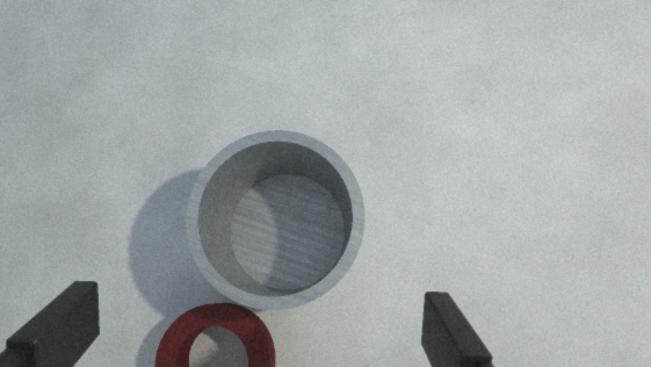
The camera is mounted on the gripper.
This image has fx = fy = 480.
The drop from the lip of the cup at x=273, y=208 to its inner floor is 4.7 centimetres.
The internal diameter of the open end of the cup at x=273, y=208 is 6.2 centimetres.
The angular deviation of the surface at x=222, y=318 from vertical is 90°.
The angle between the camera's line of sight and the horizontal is 77°.
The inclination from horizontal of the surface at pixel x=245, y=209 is 0°.
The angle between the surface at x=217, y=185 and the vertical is 3°.
